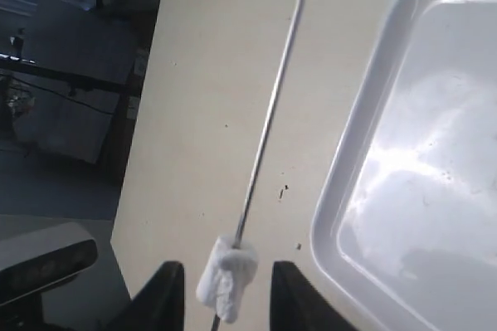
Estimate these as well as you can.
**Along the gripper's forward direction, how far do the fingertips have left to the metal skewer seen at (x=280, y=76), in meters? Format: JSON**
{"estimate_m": 0.263}

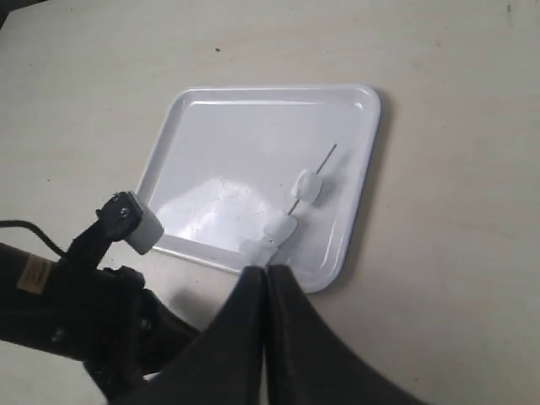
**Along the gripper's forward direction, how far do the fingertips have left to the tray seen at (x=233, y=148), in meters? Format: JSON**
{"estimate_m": 0.319}

